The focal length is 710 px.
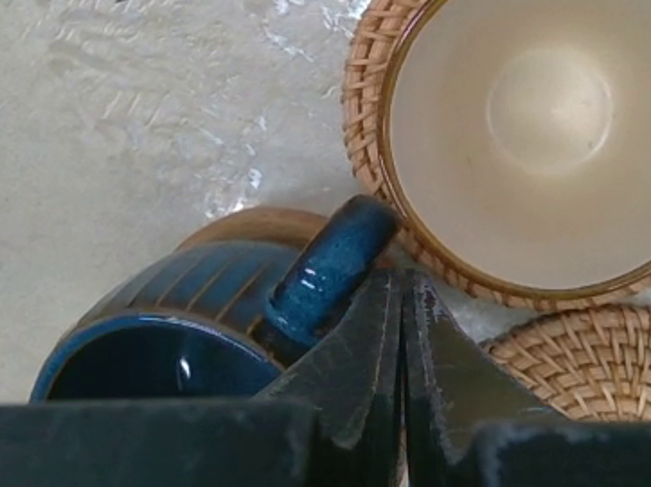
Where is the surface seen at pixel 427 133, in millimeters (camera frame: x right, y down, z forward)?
(20, -22, 139)

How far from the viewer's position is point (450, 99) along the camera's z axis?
15.0 cm

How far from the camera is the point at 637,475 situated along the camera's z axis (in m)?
0.031

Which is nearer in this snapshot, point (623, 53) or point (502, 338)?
point (623, 53)

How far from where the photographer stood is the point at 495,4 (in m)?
0.126

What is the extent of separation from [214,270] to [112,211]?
7.6 centimetres

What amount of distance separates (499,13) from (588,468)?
4.49 inches

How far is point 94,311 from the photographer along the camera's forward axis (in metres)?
0.161

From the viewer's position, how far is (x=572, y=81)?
0.164m

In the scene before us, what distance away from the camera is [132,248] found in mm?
226

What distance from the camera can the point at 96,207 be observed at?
0.740ft

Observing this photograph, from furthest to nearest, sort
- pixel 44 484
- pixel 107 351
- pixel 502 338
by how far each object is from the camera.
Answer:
pixel 502 338 > pixel 107 351 > pixel 44 484

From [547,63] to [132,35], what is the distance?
118 millimetres

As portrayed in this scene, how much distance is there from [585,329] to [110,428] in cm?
17.1

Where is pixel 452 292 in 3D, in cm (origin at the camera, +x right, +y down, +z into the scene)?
(3.6, 1.4, 19.9)

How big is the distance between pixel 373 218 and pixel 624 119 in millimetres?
61

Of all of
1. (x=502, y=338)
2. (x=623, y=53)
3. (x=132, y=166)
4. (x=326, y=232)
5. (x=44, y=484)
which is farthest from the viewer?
(x=132, y=166)

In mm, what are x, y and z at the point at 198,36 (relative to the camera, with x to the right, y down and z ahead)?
(-35, -59, 202)

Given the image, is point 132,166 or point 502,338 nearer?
point 502,338

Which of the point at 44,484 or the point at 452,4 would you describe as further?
the point at 452,4

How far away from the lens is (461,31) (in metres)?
0.131

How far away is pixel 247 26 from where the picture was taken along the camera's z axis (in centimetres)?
19.7
